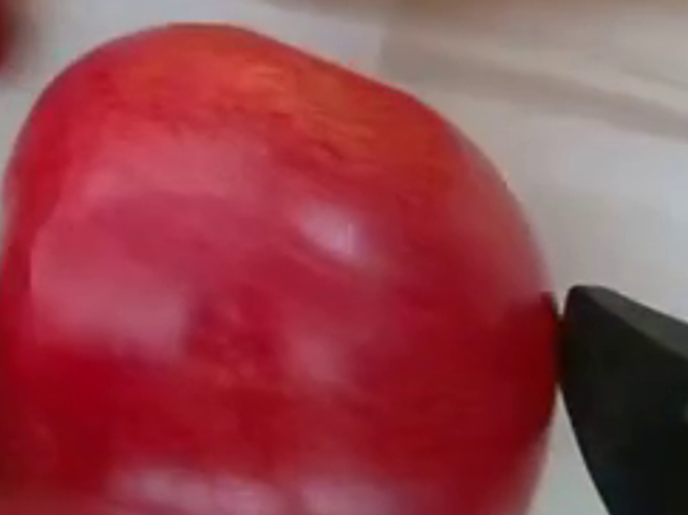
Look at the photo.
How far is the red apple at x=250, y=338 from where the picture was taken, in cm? 9.4 cm
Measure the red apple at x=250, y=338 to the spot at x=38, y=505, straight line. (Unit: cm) 2.9 cm
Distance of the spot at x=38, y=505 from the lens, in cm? 9.6 cm
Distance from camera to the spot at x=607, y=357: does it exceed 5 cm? yes
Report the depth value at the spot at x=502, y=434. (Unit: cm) 10.5 cm
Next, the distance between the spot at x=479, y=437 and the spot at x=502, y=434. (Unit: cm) 0.3 cm
